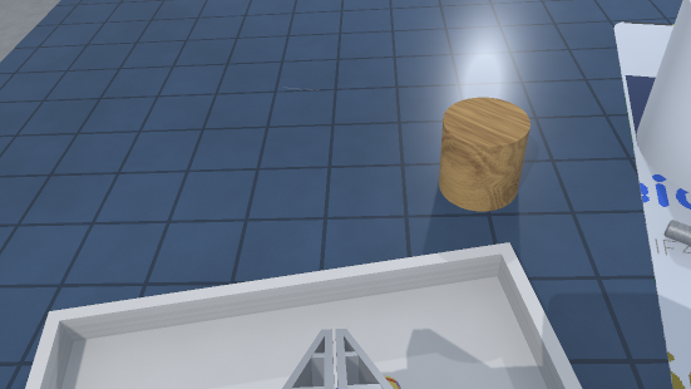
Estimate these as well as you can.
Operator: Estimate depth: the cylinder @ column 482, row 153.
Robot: about 24.3 centimetres
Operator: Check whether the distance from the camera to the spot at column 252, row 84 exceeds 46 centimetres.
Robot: nope
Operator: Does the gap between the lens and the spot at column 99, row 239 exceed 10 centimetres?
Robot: yep
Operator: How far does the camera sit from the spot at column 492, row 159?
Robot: about 24.5 centimetres
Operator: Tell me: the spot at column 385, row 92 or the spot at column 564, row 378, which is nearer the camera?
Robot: the spot at column 564, row 378
